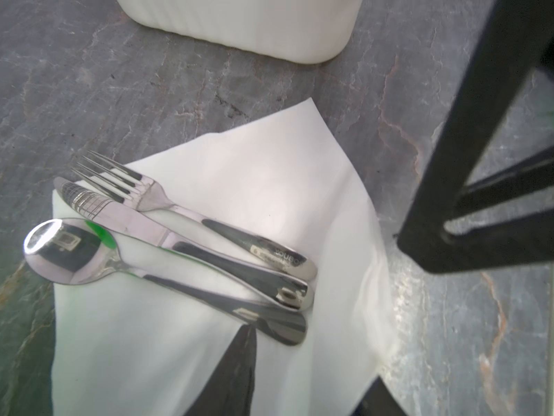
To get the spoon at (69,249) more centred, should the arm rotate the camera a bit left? yes
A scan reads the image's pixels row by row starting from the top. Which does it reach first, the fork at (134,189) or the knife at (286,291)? the fork
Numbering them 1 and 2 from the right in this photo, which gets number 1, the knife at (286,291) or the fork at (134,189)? the knife
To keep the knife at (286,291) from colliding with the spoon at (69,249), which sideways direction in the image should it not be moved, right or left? left
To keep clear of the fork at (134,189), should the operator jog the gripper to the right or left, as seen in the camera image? right
